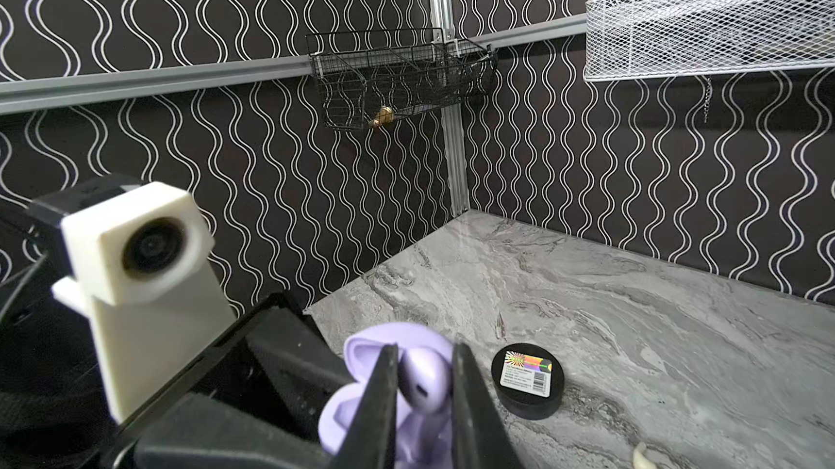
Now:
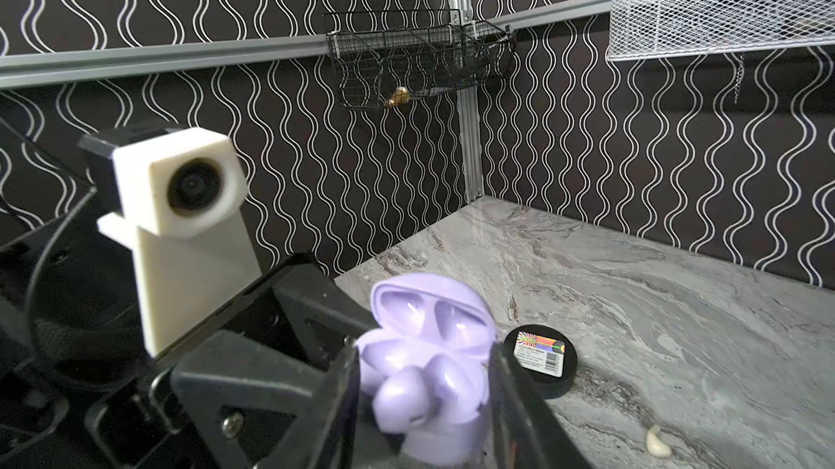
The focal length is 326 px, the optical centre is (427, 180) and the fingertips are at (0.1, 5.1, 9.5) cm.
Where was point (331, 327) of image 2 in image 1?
[307, 379]
